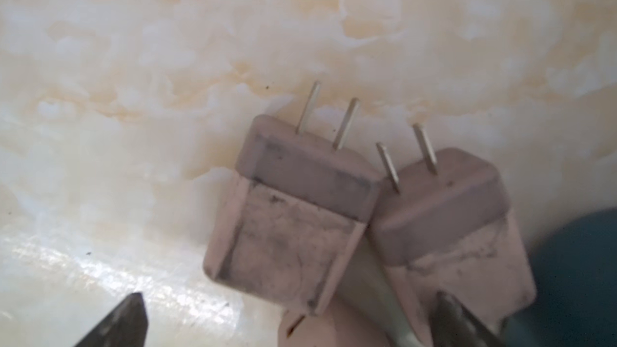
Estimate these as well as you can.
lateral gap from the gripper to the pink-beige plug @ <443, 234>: Right by 42 mm
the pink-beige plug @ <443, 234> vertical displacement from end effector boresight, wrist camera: Up by 24 mm
